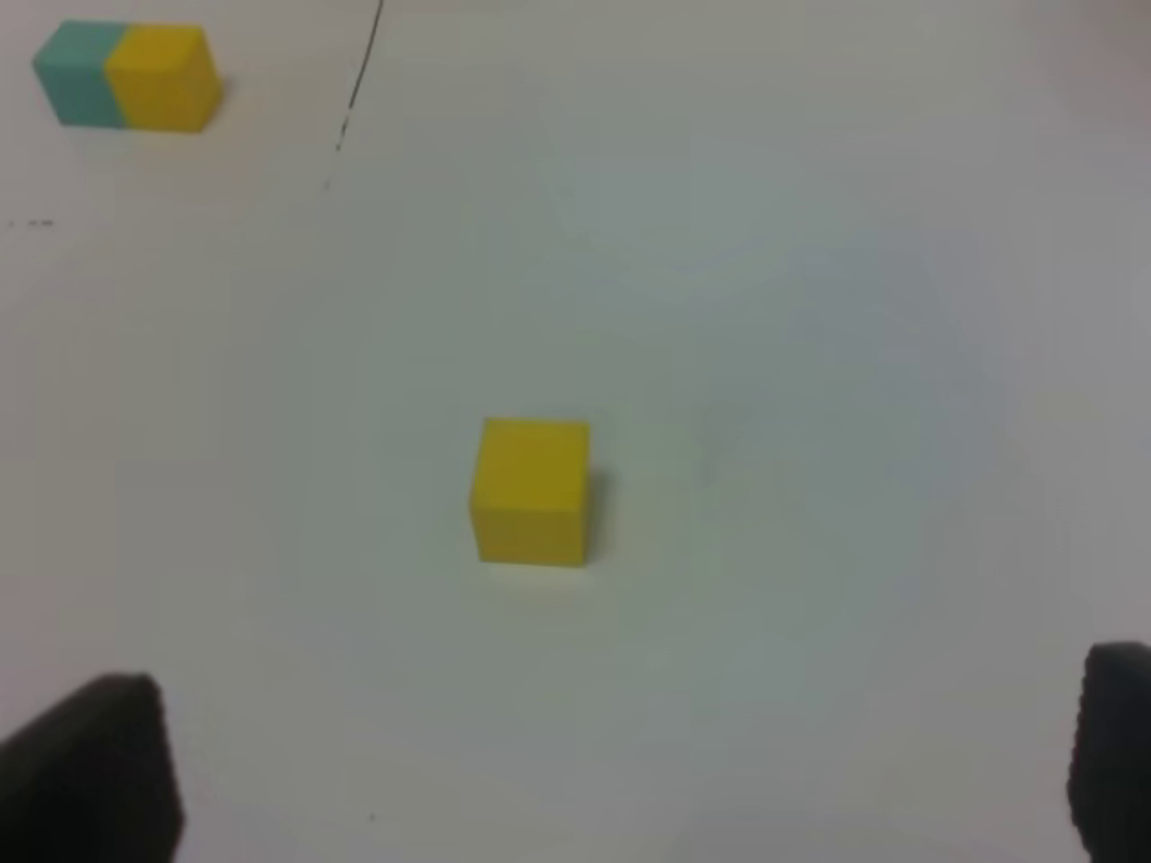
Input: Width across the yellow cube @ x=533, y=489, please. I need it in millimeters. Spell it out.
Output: forty-one millimetres
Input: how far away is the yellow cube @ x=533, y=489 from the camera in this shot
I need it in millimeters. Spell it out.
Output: three hundred eighty-three millimetres
